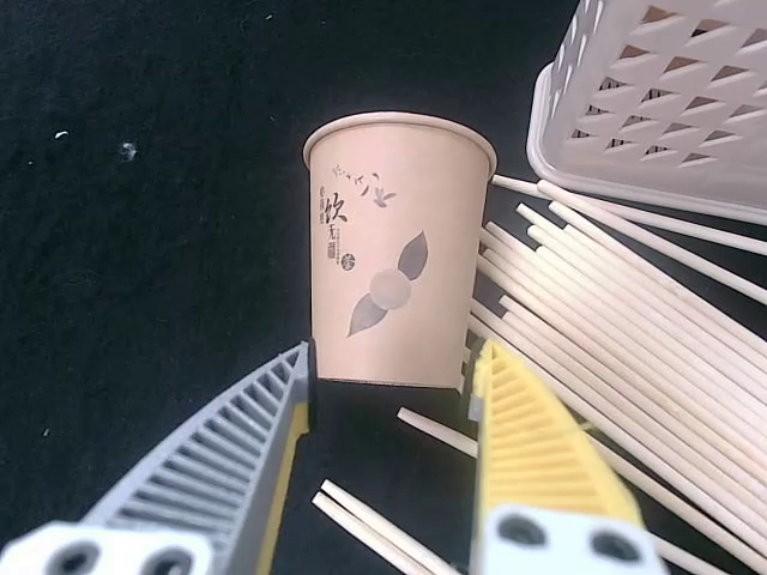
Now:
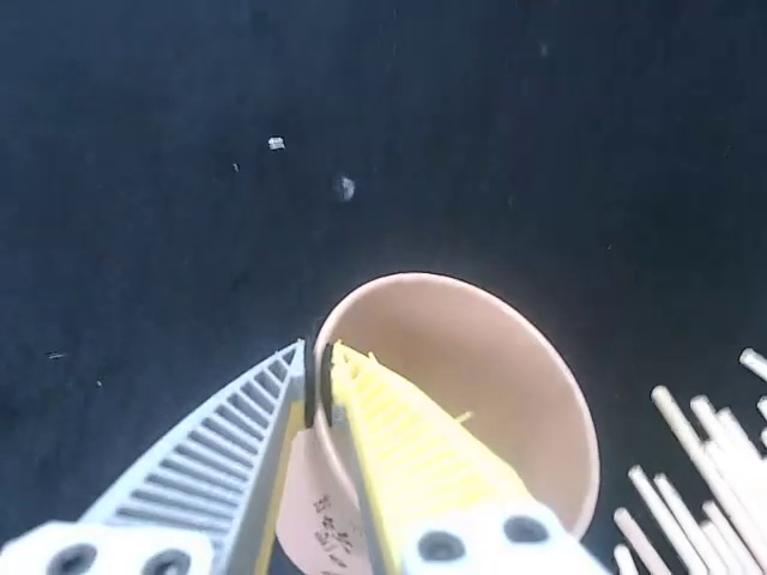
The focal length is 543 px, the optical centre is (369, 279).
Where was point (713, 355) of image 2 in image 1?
hidden
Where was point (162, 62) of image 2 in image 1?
out of view
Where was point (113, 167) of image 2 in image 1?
out of view
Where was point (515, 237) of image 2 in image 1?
[279, 147]
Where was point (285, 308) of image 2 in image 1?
[96, 255]
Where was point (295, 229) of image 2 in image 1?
[91, 192]
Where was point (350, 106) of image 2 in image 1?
[118, 92]
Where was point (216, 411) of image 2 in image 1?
on the gripper
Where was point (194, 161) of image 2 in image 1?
out of view
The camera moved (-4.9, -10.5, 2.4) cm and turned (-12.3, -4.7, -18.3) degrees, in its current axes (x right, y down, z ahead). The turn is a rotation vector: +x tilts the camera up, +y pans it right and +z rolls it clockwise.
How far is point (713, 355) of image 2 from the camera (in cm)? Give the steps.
Match in image 1: hidden, so can't triangulate
Depth by eye ≈ 20.7 cm
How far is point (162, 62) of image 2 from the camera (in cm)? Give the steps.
Match in image 1: out of view, so can't triangulate
Depth by eye ≈ 21.9 cm
